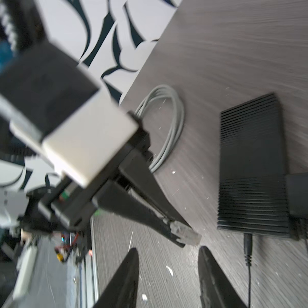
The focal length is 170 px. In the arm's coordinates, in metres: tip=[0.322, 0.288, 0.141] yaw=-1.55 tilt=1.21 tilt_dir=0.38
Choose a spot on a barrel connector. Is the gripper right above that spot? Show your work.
Barrel connector: at (248, 246)
Where the gripper would land: (247, 264)
Error right in the image ≈ 0.005 m
Error up in the image ≈ 0.013 m
Image right, in the arm's axes = (cos(yaw), sin(yaw)) = (cos(-1.55), sin(-1.55)) = (0.021, -1.000)
Image up, in the arm's axes = (-sin(yaw), cos(yaw)) = (1.000, 0.021)
Move = error right * image right + error up * image up = 0.005 * (0.021, -1.000) + 0.013 * (1.000, 0.021) = (0.013, -0.005) m
New position = tip + move = (0.322, 0.288) + (0.013, -0.005) = (0.335, 0.283) m
Distance to move = sqrt(0.013^2 + (-0.005)^2) = 0.014 m
Lined up (within 0.02 m)? 0.014 < 0.02, so yes
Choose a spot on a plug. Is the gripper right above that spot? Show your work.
Plug: at (186, 233)
Where the gripper would land: (247, 264)
Error right in the image ≈ -0.014 m
Error up in the image ≈ 0.017 m
Image right, in the arm's axes = (cos(yaw), sin(yaw)) = (cos(-1.55), sin(-1.55)) = (0.021, -1.000)
Image up, in the arm's axes = (-sin(yaw), cos(yaw)) = (1.000, 0.021)
Move = error right * image right + error up * image up = -0.014 * (0.021, -1.000) + 0.017 * (1.000, 0.021) = (0.017, 0.014) m
New position = tip + move = (0.322, 0.288) + (0.017, 0.014) = (0.339, 0.302) m
Distance to move = sqrt(0.017^2 + 0.014^2) = 0.022 m
Lined up (within 0.02 m)? 0.022 >= 0.02, so no
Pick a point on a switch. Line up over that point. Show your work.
Switch: at (252, 171)
Where the gripper would land: (247, 264)
Error right in the image ≈ 0.032 m
Error up in the image ≈ 0.075 m
Image right, in the arm's axes = (cos(yaw), sin(yaw)) = (cos(-1.55), sin(-1.55)) = (0.021, -1.000)
Image up, in the arm's axes = (-sin(yaw), cos(yaw)) = (1.000, 0.021)
Move = error right * image right + error up * image up = 0.032 * (0.021, -1.000) + 0.075 * (1.000, 0.021) = (0.076, -0.030) m
New position = tip + move = (0.322, 0.288) + (0.076, -0.030) = (0.398, 0.258) m
Distance to move = sqrt(0.076^2 + (-0.030)^2) = 0.082 m
Lined up already (within 0.02 m)? 0.082 >= 0.02, so no
